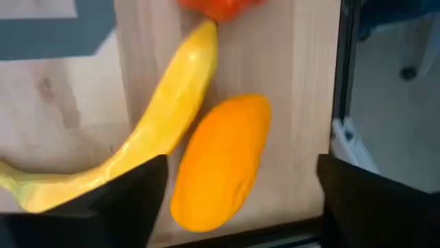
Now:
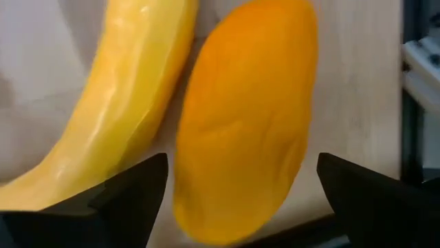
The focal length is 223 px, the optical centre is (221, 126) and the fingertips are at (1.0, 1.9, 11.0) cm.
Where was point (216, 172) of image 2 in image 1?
[200, 189]
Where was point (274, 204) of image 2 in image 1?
[229, 214]
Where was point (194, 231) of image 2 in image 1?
[183, 221]
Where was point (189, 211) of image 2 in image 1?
[181, 209]
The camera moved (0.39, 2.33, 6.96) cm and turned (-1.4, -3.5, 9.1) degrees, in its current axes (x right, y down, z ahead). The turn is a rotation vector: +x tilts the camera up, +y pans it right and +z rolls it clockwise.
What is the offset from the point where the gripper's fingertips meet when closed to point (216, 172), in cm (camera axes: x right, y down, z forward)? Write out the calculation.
Same point in image 1: (200, 189)
Lens distortion: small
With the camera's turn undone = (200, 189) rotated by (1.4, 3.5, -9.1) degrees = (223, 184)
Shift in y = 184 - 172 = 12 px
Pixels from centre = 184 - 126 = 58 px
Depth = (focal length * move down - pixels from centre * move ahead) / shift = (223 * 2.33 - 58 * 6.96) / 12 = (519.59 - 403.68) / 12 = 115.91 / 12 = 9.7 cm
Right of the camera = (x - centre x) * depth / focal length = (216 - 221) * 9.7 / 223 = -0.2 cm
Down from the camera = (y - centre y) * depth / focal length = (172 - 126) * 9.7 / 223 = 2.0 cm
Offset = (right, down, depth) - fingertips = (-0.2, 2.0, 9.7) - (1.0, 1.9, 11.0) = (-1.2, 0.1, -1.3) cm
Is that point where the fingertips would close? yes
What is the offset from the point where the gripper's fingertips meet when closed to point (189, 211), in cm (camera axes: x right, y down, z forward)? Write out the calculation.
Same point in image 1: (181, 209)
Lens distortion: small
With the camera's turn undone = (181, 209) rotated by (1.4, 3.5, -9.1) degrees = (208, 206)
Shift in x = 208 - 189 = 19 px
Pixels from centre = 208 - 221 = -13 px
Depth = (focal length * move right - pixels from centre * move ahead) / shift = (223 * 0.39 - (-13) * 6.96) / 19 = (86.97 - (-90.48)) / 19 = 177.45 / 19 = 9.3 cm
Right of the camera = (x - centre x) * depth / focal length = (189 - 221) * 9.3 / 223 = -1.3 cm
Down from the camera = (y - centre y) * depth / focal length = (211 - 126) * 9.3 / 223 = 3.5 cm
Offset = (right, down, depth) - fingertips = (-1.3, 3.5, 9.3) - (1.0, 1.9, 11.0) = (-2.3, 1.6, -1.7) cm
Is that point where the fingertips would close? maybe
